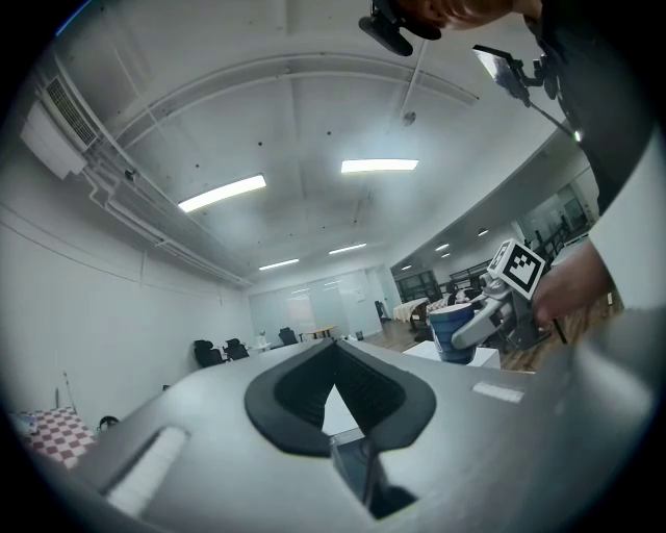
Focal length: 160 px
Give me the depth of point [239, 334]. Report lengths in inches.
174.6
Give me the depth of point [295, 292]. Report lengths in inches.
228.5
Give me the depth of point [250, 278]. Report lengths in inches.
228.9
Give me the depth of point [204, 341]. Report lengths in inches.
88.3
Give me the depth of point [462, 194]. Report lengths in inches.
102.1
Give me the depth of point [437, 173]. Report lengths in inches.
116.1
